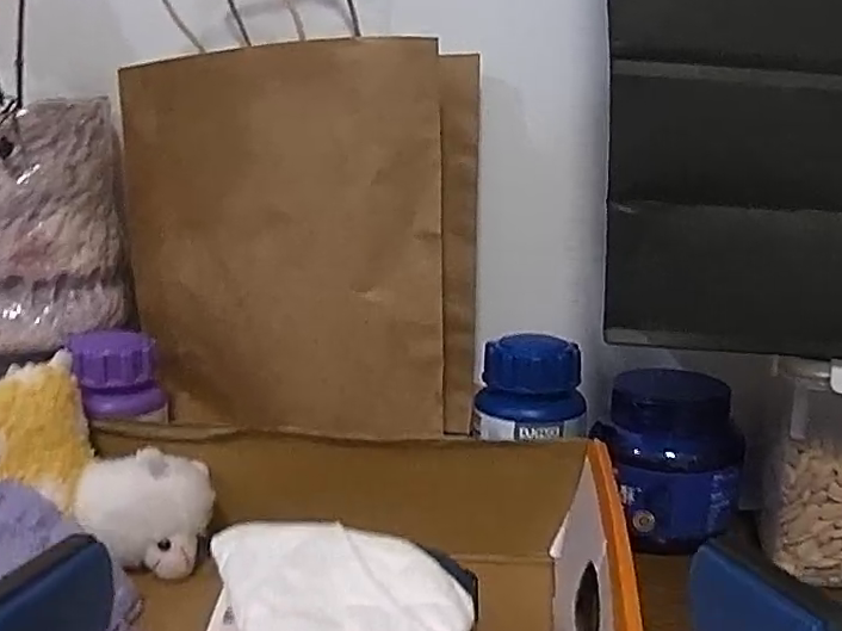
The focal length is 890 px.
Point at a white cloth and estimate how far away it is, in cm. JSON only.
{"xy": [352, 623], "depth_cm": 27.2}
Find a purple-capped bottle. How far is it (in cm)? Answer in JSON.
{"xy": [113, 365], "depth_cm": 46.5}
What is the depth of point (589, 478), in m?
0.397
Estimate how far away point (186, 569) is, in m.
0.413
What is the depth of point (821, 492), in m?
0.388
